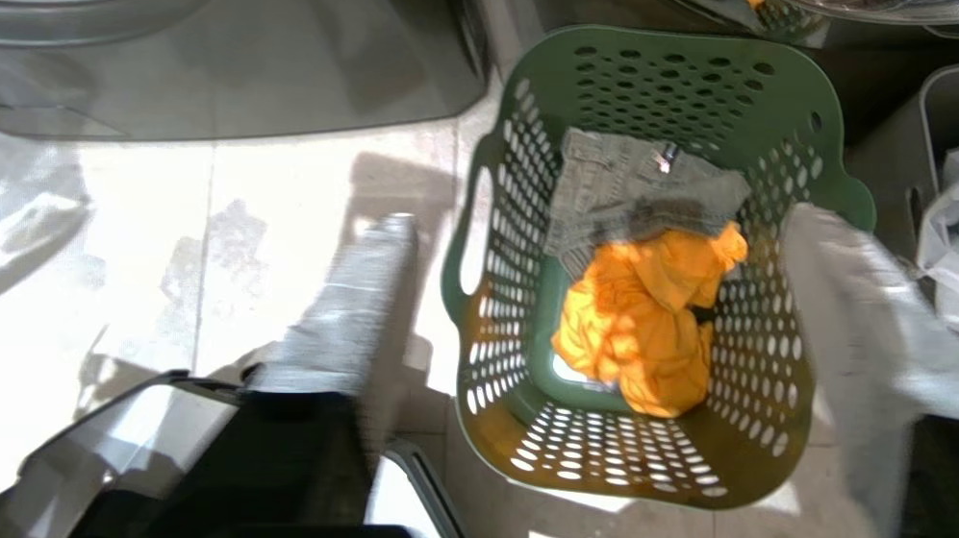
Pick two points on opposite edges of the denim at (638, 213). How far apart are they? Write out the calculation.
True span ≈ 19.3 cm
Edge pixels: (552, 199), (723, 228)
Span in pixels = √((723 − 552)² + (228 − 199)²) = 173 px
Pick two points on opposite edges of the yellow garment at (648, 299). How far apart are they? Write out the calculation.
True span ≈ 20.2 cm
Edge pixels: (622, 391), (669, 231)
Span in pixels = √((669 − 622)² + (391 − 231)²) = 167 px
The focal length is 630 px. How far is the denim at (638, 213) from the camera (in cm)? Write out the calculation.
Depth = focal length × true span ÷ span in pixels = 630 × 19.3 ÷ 173 = 70.3 cm
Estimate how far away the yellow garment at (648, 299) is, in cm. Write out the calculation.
Depth = focal length × true span ÷ span in pixels = 630 × 20.2 ÷ 167 = 76.2 cm
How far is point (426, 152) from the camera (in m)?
0.860
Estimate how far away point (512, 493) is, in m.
0.784
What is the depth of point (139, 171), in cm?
86.8
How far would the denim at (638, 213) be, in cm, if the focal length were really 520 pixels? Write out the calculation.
Depth = focal length × true span ÷ span in pixels = 520 × 19.3 ÷ 173 = 58.0 cm
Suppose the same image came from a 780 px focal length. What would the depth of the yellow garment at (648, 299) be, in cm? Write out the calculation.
Depth = focal length × true span ÷ span in pixels = 780 × 20.2 ÷ 167 = 94.3 cm
